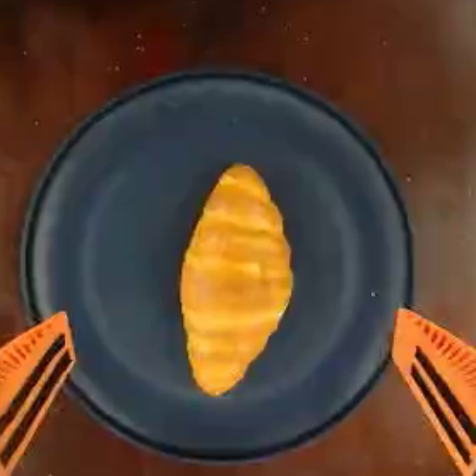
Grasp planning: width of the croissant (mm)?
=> 65
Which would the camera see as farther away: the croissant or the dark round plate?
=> dark round plate
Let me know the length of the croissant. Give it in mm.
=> 136
